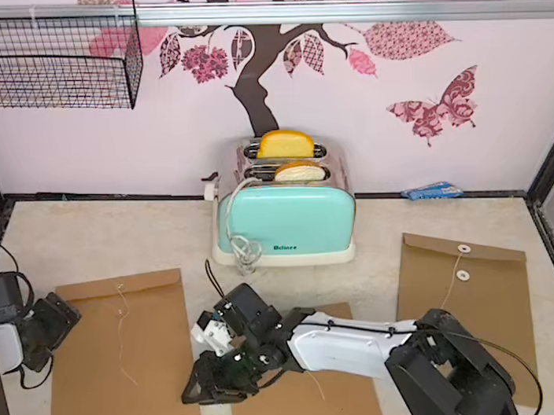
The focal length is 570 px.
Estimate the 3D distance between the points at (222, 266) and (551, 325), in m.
0.613
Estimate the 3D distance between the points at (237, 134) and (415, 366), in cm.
68.6
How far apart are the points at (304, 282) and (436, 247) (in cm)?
28.1
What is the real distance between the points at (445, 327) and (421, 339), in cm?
3.2
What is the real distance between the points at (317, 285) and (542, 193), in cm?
57.9
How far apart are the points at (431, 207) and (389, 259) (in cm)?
18.3
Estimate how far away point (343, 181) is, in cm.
104.0
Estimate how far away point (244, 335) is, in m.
0.803
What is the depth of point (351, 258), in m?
1.113
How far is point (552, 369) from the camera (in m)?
0.975
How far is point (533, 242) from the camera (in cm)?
116.3
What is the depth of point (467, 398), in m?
0.559
